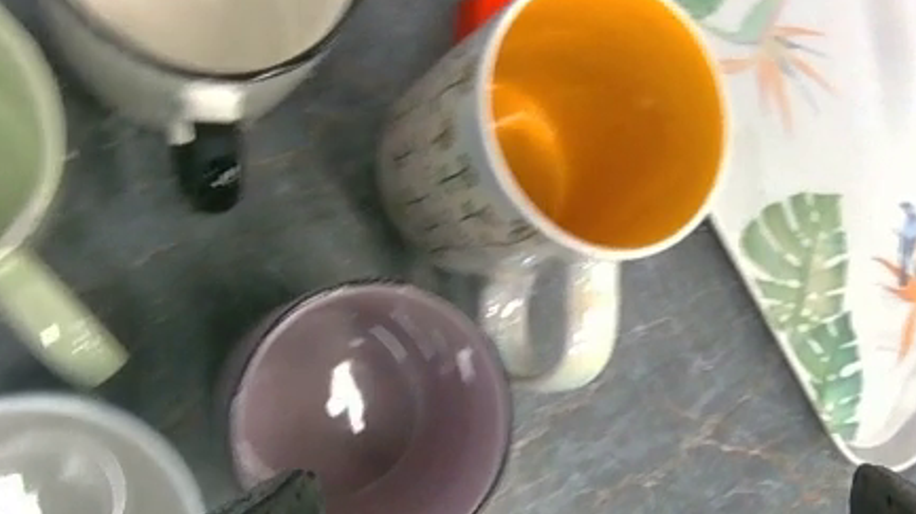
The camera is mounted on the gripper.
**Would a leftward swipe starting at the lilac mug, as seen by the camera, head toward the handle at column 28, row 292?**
yes

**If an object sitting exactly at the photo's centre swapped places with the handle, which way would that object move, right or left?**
left

